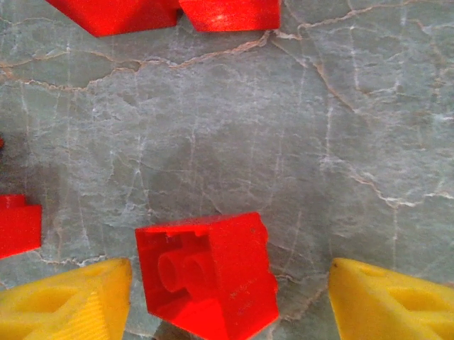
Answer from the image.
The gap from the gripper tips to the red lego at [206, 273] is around 1.6 cm.
